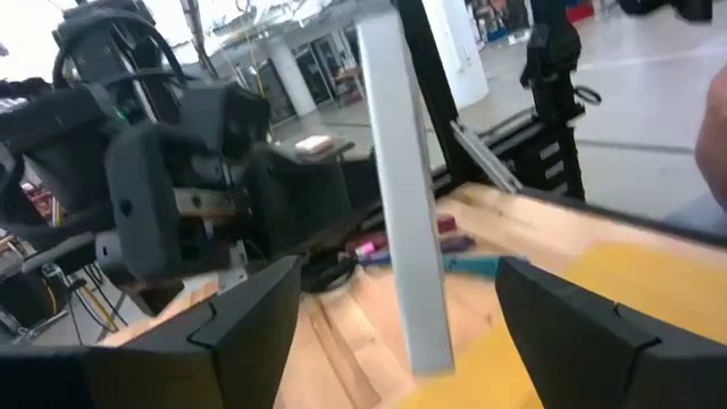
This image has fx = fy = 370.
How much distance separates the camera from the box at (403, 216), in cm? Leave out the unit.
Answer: 9.3
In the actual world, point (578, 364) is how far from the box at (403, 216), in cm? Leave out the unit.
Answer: 4.8
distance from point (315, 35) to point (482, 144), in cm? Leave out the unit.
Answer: 447.0
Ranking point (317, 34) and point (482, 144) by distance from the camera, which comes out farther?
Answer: point (317, 34)
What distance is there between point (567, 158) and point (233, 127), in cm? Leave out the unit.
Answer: 65.9
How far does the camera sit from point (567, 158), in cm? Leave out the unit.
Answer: 69.2
